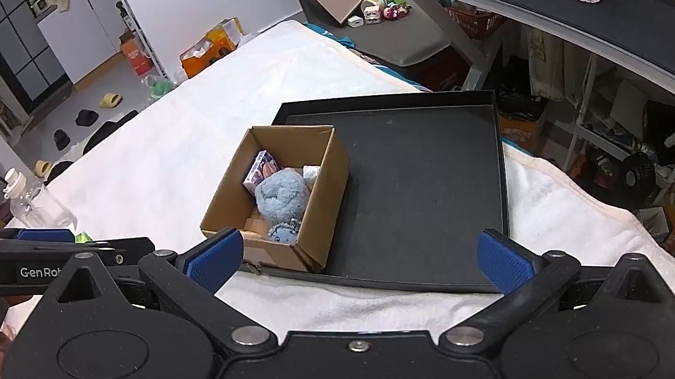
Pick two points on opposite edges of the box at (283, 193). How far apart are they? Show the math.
Actual size ~ 17.6 cm
Opposite edges: (222, 178), (340, 207)
Size in the image = sqrt((340 - 222)**2 + (207 - 178)**2) = 122 px
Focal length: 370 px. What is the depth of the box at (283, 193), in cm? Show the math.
Depth = focal length * actual size / size in the image = 370 * 17.6 / 122 = 53.4 cm
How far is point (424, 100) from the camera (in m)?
0.63
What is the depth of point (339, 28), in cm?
100.9
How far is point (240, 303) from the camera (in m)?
0.46
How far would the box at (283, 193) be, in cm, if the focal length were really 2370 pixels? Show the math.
Depth = focal length * actual size / size in the image = 2370 * 17.6 / 122 = 341.9 cm
